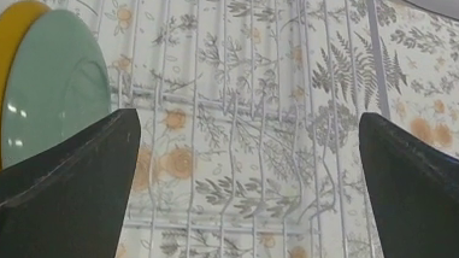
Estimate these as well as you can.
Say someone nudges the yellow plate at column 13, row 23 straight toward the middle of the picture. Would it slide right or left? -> right
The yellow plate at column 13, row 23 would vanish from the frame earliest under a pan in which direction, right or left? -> right
